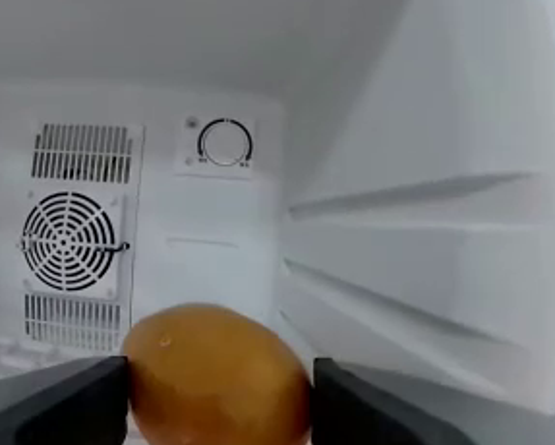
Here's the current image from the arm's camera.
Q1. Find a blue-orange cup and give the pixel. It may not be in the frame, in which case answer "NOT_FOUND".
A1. NOT_FOUND

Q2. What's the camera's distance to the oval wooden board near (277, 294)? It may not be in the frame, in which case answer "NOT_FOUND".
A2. NOT_FOUND

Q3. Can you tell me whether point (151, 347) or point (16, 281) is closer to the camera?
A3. point (151, 347)

